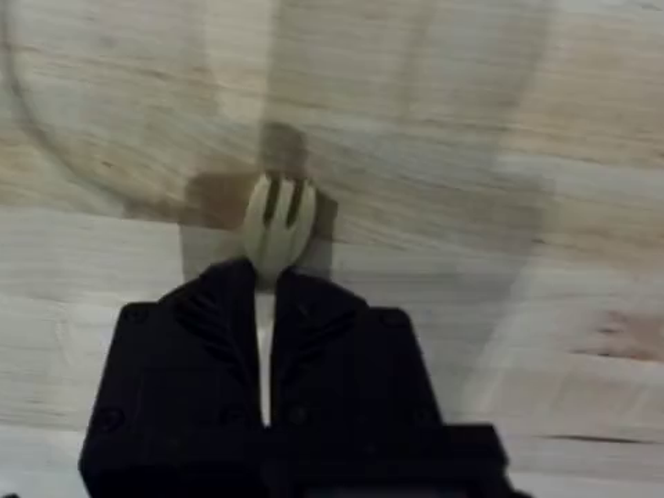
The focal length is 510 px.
[request] Teleop here, how wide is the fork so I can set the jaws?
(1) 2.8 centimeters (2) 1.5 centimeters
[reply] (1)
[request] Let me know the depth of the fork.
(1) 10.9 centimeters (2) 36.5 centimeters (3) 66.8 centimeters (4) 19.9 centimeters
[reply] (4)
